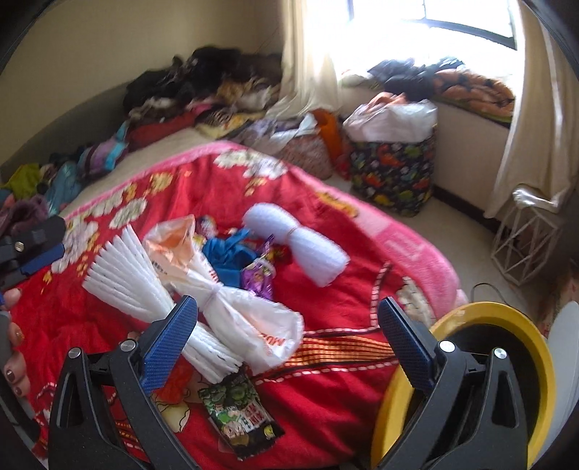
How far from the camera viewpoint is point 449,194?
113.5 centimetres

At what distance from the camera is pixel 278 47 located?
58.83 inches

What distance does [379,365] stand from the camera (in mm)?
180

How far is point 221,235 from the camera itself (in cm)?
29.8

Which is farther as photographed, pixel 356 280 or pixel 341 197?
pixel 341 197

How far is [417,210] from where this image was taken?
1122 mm

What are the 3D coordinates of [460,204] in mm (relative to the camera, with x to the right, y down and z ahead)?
(1098, -212, 1093)

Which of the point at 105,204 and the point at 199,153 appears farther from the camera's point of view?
the point at 199,153

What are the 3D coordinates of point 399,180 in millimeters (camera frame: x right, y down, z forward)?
(566, -289, 1005)

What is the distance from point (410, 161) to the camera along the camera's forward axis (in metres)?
0.916

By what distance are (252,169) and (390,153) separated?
2.536 ft

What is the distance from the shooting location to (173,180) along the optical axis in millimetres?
503

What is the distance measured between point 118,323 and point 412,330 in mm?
296

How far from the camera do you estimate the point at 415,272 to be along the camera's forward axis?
0.857 ft

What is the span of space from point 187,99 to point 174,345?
1.730 m

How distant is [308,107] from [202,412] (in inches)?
67.34

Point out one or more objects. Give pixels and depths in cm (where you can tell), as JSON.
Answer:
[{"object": "white wire stool", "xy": [524, 239]}, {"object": "dark dinosaur basket", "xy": [393, 174], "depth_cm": 99.9}, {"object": "trash", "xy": [203, 274], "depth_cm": 18.1}, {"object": "red blanket", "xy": [325, 289], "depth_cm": 25.3}, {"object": "green snack packet", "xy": [239, 411], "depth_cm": 13.5}, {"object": "yellow bin", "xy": [479, 337]}]
